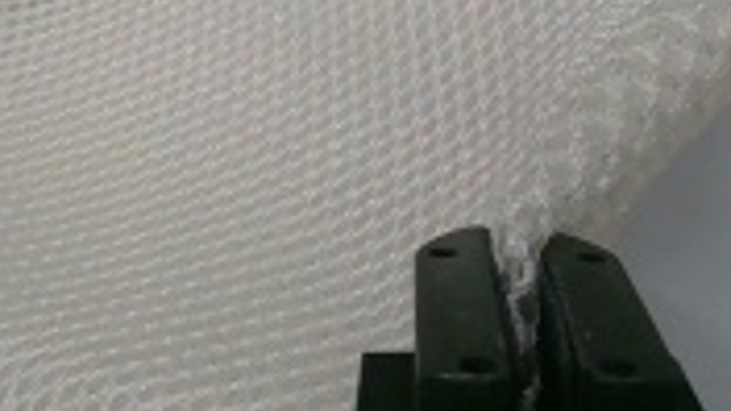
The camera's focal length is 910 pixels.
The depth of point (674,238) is 15 centimeters.
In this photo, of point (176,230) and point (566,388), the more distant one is point (176,230).
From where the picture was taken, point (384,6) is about 17 centimeters away.
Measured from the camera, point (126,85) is 19 centimeters away.
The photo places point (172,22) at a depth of 19 centimeters.
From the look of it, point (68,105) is 19 centimeters from the camera.
